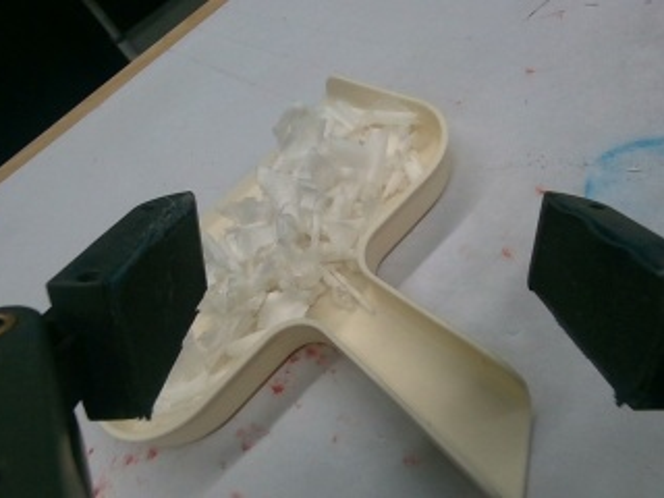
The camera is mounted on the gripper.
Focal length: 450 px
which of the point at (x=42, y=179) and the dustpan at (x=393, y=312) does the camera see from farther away point at (x=42, y=179)
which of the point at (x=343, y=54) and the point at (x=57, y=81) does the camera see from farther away point at (x=57, y=81)
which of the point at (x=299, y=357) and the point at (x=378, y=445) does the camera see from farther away point at (x=299, y=357)
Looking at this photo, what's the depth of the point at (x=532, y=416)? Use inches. 4.8
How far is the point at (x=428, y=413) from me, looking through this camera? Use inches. 5.3
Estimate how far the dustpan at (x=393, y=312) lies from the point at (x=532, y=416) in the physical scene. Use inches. 2.1
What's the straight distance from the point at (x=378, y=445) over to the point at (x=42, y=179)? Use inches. 12.8
